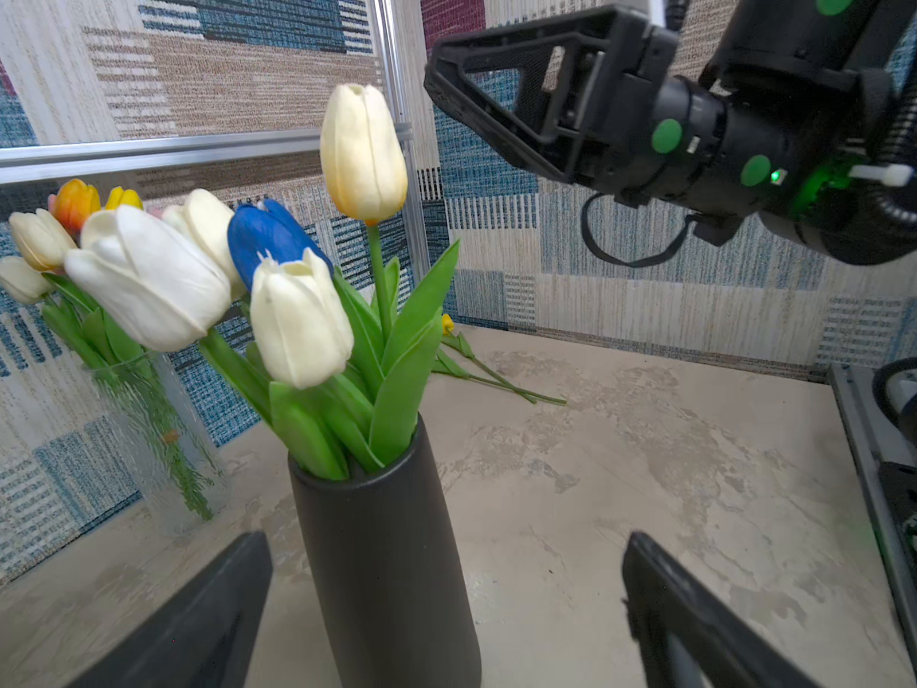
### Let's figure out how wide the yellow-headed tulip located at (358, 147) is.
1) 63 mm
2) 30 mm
2

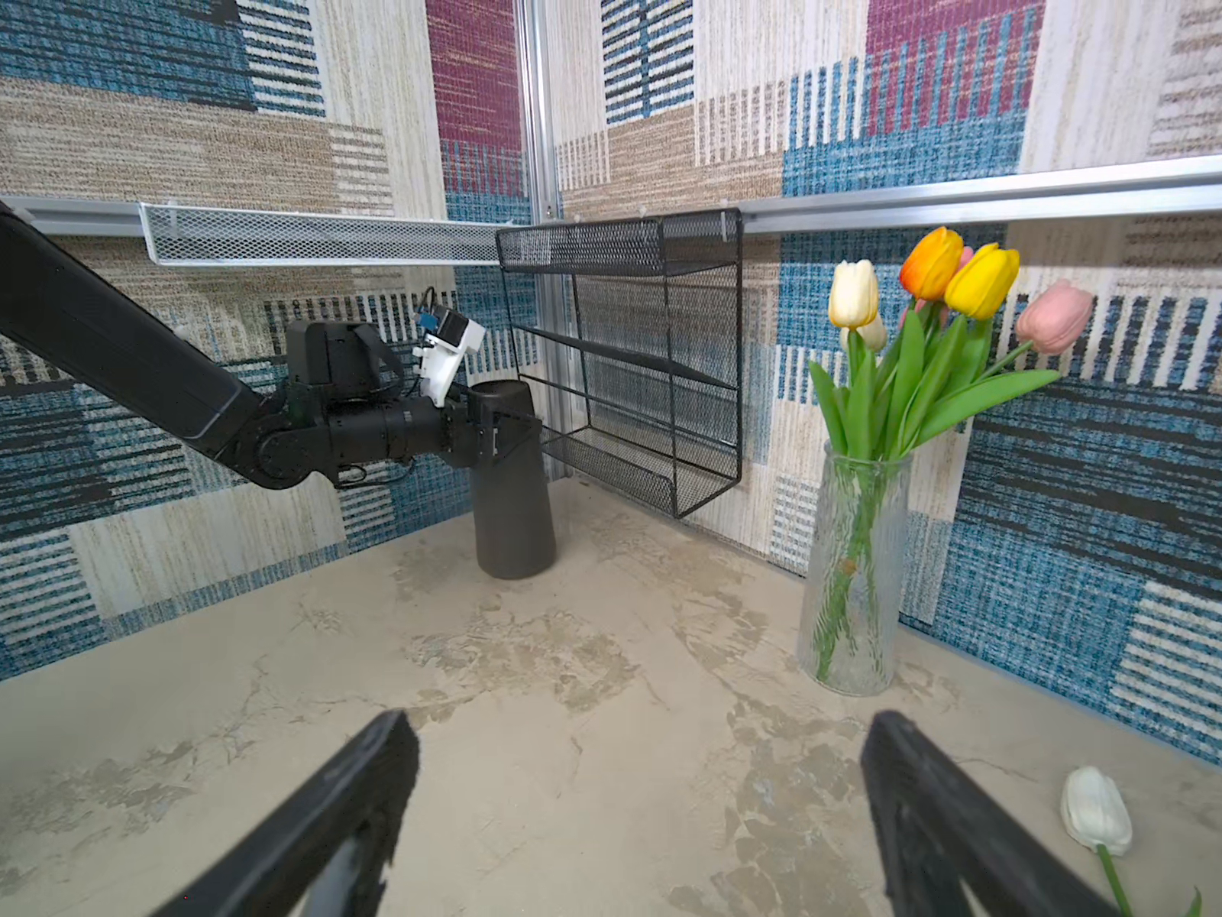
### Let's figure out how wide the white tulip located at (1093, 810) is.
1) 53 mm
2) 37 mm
2

